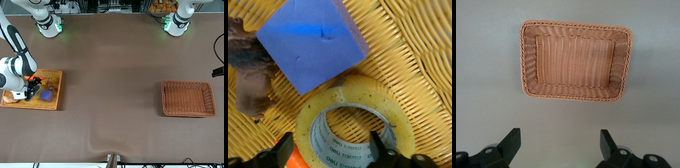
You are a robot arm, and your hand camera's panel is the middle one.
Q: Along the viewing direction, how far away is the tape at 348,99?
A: 0.108 metres.
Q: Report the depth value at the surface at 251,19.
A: 0.149 metres.
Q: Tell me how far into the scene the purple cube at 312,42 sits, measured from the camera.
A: 0.090 metres.
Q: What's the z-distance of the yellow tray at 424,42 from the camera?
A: 0.122 metres.
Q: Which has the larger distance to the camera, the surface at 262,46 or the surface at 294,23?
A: The surface at 262,46.
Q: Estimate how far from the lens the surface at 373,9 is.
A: 0.128 metres.
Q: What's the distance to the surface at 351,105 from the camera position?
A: 0.109 metres.
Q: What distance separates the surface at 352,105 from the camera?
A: 0.109 metres.
